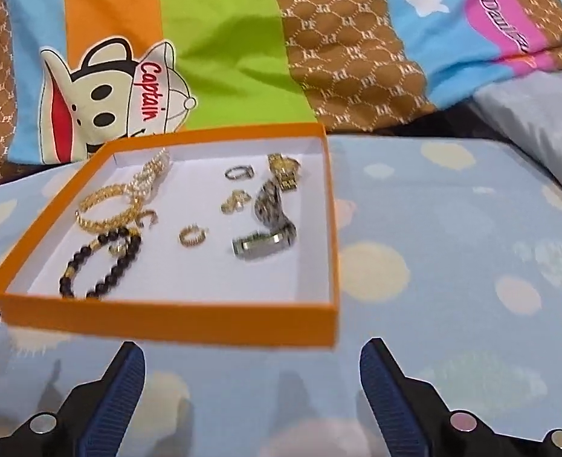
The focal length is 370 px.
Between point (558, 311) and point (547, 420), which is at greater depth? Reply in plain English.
The farther one is point (558, 311).

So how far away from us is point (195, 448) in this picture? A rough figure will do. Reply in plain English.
Roughly 13 centimetres.

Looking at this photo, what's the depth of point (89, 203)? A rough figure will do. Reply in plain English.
That's 29 centimetres.

